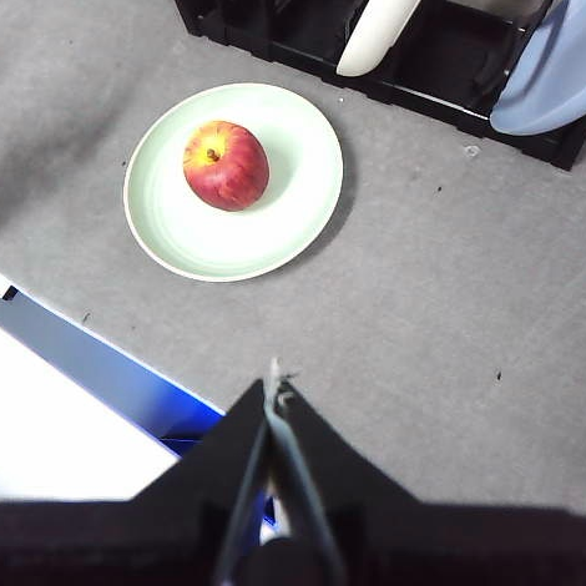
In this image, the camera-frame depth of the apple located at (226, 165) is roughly 45 centimetres.
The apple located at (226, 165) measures 7 centimetres across.
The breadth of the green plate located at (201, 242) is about 20 centimetres.
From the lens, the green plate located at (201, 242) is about 50 centimetres away.
